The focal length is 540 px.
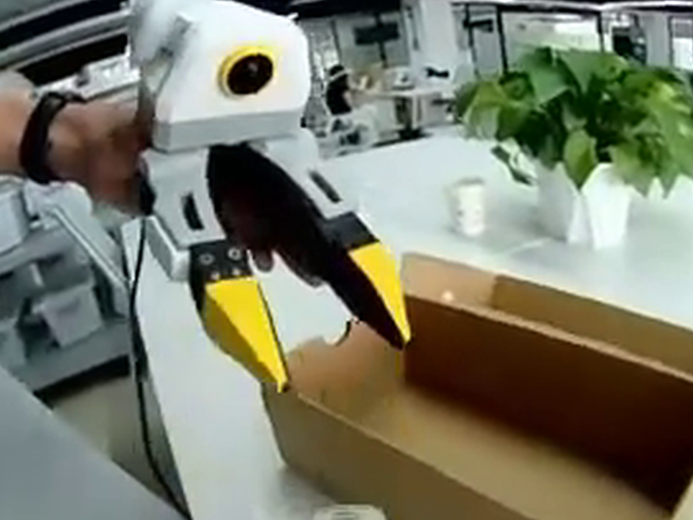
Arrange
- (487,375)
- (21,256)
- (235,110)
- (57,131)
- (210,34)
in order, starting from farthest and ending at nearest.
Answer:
1. (21,256)
2. (487,375)
3. (57,131)
4. (235,110)
5. (210,34)

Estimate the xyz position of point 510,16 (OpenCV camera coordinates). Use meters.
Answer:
(1.909, -3.019, 5.847)

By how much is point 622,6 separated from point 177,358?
21.329ft

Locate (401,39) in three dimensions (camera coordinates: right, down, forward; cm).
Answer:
(64.7, -276.7, 628.8)

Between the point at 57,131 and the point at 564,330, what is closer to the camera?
the point at 57,131

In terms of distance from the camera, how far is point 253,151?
0.266 meters

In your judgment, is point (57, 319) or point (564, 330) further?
point (57, 319)

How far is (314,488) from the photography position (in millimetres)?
374

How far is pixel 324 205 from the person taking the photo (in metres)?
0.253

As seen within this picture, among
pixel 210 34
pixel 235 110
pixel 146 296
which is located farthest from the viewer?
pixel 146 296

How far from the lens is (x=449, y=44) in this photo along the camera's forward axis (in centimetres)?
612.7

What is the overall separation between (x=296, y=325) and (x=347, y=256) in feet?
1.379

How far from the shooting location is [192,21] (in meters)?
0.211

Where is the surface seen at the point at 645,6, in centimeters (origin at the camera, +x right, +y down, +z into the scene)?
(330.2, -308.5, 501.0)

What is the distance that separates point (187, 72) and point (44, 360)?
8.309 feet

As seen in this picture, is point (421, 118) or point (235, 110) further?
point (421, 118)

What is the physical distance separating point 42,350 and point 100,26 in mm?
2054

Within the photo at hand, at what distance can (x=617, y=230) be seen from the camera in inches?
29.68

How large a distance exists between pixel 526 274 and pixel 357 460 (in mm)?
447

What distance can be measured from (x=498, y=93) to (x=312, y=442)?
0.576 meters

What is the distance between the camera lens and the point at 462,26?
610.3 cm

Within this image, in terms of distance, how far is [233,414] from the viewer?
48.5 cm

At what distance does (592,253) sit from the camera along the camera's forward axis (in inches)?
28.29
